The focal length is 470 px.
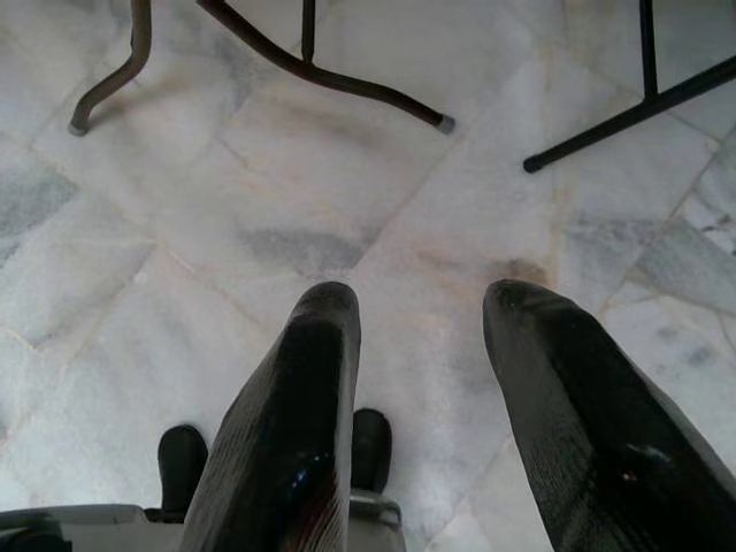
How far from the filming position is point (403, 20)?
31.29 inches

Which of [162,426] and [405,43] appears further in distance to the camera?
[405,43]

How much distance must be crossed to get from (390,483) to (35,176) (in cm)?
76.7

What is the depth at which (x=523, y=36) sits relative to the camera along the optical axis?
769 millimetres

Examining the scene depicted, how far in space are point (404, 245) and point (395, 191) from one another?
0.287 ft

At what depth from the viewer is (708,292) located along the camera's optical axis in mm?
652

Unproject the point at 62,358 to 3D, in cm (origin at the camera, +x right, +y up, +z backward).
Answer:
(-46.7, -12.9, -70.7)

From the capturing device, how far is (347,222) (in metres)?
0.711

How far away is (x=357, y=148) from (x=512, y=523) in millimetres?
582

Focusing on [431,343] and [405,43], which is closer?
[431,343]

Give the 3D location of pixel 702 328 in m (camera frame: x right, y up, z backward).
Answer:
(0.468, -0.076, -0.644)

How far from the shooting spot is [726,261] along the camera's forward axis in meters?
0.657

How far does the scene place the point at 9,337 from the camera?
2.376ft

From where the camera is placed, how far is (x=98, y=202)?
760 millimetres

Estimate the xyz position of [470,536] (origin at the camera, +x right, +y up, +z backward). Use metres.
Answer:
(0.137, -0.348, -0.612)

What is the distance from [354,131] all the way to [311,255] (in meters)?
0.215

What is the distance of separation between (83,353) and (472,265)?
603 mm

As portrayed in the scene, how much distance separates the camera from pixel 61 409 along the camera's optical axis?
2.261 ft

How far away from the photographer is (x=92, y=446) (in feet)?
2.207

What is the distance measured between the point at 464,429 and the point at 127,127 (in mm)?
734

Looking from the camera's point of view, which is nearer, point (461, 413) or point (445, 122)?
point (461, 413)
